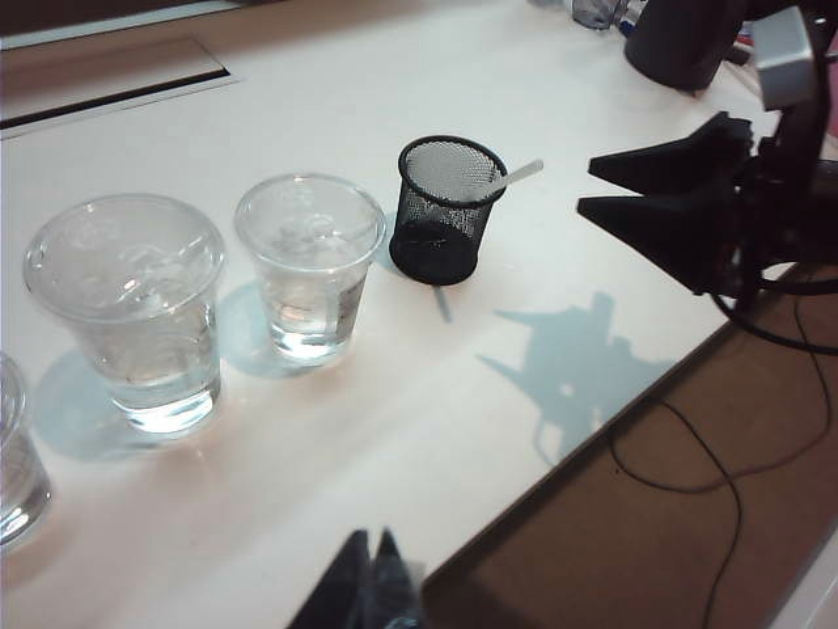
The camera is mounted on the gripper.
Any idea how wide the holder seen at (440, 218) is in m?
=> 0.076 m
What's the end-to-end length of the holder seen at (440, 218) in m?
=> 0.128 m
